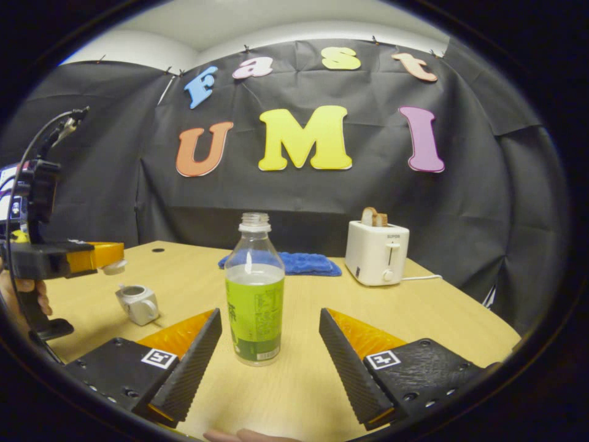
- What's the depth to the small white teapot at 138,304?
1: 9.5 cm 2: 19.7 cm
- 2
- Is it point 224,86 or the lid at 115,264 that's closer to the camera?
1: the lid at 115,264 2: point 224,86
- 1
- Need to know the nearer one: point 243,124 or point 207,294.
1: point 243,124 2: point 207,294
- 2
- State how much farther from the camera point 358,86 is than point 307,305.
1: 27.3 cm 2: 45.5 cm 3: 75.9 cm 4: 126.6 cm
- 1
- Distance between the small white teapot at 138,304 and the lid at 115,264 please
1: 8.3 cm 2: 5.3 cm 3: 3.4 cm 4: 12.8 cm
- 1
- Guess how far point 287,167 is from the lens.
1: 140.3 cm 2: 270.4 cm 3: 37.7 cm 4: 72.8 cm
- 4
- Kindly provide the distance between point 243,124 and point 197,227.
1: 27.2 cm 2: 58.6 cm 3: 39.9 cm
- 2
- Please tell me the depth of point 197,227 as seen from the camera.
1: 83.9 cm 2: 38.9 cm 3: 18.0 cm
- 1
